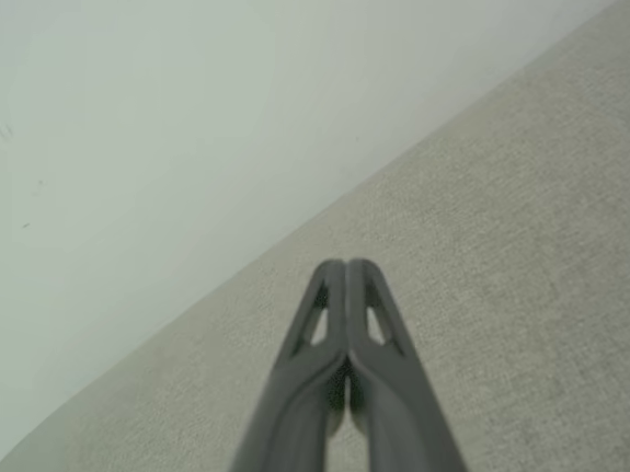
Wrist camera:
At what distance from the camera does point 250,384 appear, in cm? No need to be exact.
33

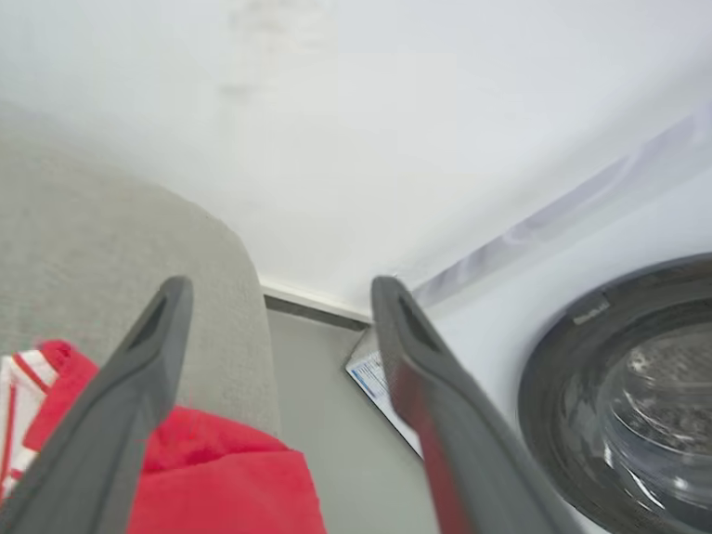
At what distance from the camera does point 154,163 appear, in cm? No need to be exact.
53

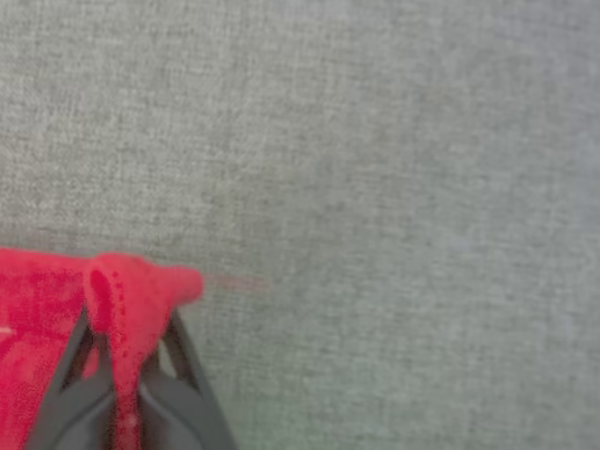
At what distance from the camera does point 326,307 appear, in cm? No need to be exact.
13

